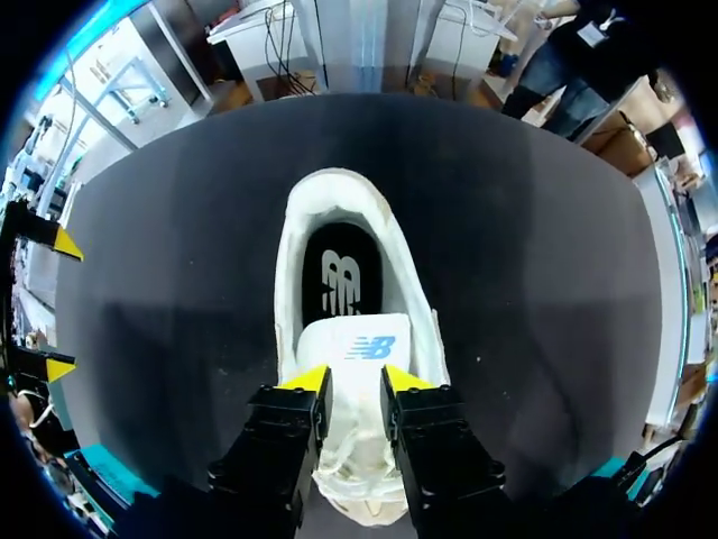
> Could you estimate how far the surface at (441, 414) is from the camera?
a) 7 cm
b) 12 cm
a
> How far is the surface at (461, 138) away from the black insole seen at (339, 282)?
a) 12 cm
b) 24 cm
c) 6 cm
b
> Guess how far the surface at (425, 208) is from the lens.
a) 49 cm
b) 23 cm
b
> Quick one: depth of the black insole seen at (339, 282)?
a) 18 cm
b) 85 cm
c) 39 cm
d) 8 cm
a
